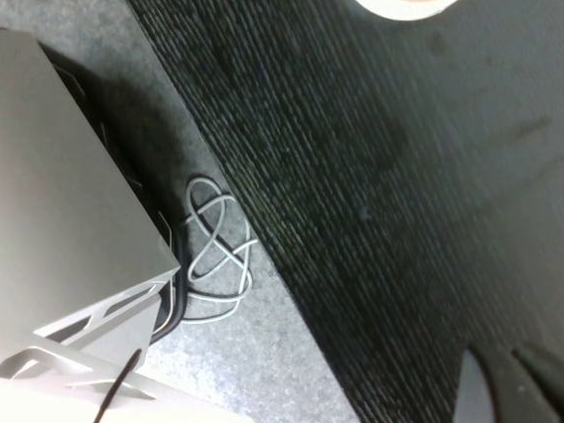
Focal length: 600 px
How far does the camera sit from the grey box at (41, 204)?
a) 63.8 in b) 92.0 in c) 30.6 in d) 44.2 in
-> c
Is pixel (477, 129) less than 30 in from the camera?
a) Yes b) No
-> a
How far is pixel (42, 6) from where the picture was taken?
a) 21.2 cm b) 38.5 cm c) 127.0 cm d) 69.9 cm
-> c
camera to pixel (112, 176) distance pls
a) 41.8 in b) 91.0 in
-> a
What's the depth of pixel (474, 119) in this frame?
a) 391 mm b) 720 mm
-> a
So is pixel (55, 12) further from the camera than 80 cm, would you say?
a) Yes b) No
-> a
